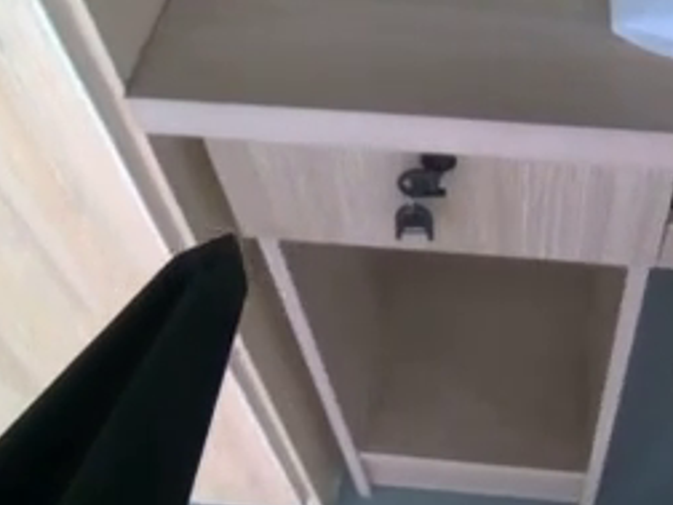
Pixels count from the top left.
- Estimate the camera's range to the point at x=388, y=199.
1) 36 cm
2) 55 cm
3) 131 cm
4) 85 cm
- 2) 55 cm
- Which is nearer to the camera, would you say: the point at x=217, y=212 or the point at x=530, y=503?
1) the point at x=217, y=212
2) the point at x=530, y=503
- 1) the point at x=217, y=212
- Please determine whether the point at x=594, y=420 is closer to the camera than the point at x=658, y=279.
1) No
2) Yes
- 2) Yes
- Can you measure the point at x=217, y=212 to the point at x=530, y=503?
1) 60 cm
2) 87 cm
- 1) 60 cm
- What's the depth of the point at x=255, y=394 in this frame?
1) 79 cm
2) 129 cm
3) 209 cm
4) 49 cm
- 1) 79 cm
